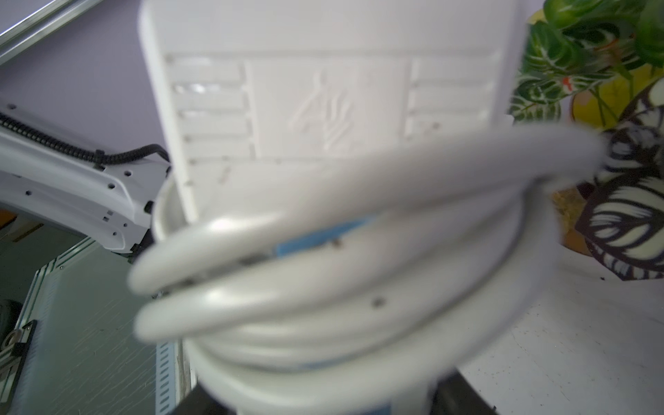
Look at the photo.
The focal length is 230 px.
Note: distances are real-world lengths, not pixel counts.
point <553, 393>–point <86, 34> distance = 90.1 centimeters
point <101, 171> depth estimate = 24.6 centimeters
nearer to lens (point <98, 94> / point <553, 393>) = Point <553, 393>
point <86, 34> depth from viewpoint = 45.1 centimeters
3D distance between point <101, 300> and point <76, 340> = 8.4 centimeters
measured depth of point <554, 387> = 26.4 centimeters
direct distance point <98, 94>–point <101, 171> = 43.2 centimeters
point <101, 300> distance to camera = 57.4 centimeters
